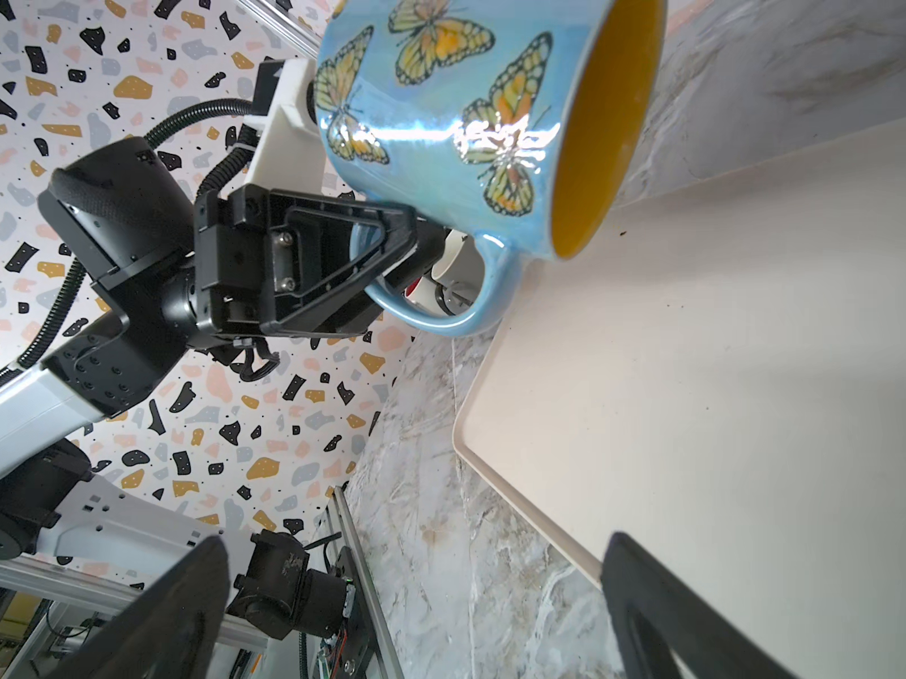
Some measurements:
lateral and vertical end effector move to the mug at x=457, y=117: Right 0.012 m, up 0.092 m.
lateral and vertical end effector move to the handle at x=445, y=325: Right 0.011 m, up 0.023 m.
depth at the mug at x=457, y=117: 0.120 m.
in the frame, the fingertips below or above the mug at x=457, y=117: Below.
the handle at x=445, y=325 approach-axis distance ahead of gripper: 0.078 m.
